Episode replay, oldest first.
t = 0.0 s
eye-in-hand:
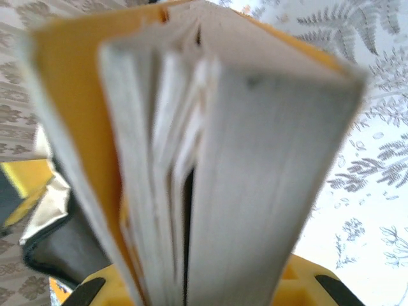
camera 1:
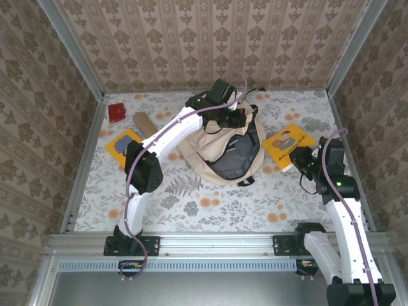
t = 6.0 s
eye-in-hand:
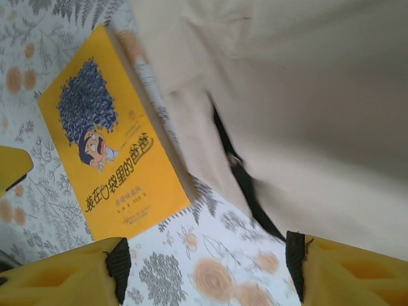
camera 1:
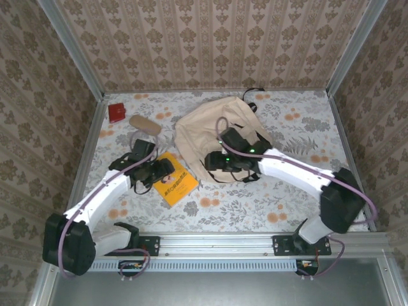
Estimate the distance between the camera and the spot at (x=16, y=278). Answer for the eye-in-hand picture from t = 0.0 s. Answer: The spot at (x=16, y=278) sits about 29.1 in away.
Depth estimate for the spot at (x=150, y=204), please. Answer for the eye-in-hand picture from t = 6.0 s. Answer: Looks like 9.4 in.
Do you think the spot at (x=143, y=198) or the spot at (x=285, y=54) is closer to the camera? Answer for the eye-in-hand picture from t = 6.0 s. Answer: The spot at (x=285, y=54) is in front.
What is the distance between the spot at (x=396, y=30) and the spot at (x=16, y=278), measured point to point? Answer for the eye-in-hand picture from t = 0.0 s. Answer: Looks like 40.4 in.
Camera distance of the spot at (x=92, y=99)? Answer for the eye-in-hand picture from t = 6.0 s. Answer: Maybe 10.6 in.
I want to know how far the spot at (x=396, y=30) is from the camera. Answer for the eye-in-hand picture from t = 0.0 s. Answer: 8.9 in.
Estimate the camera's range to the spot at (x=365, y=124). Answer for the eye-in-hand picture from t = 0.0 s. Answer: Approximately 9.2 in.
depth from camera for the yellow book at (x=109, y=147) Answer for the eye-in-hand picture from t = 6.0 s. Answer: The yellow book at (x=109, y=147) sits about 10.3 in away.
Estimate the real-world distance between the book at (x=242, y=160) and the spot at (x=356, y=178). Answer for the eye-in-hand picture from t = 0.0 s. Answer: Around 9.2 in, point to point.
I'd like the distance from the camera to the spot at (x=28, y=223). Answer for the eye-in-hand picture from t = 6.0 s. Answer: It's roughly 14.3 in from the lens.
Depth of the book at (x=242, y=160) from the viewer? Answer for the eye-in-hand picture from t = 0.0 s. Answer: Looks like 1.9 in.
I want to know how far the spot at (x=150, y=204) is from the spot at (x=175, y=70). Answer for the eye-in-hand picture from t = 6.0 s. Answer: My estimate is 5.0 in.
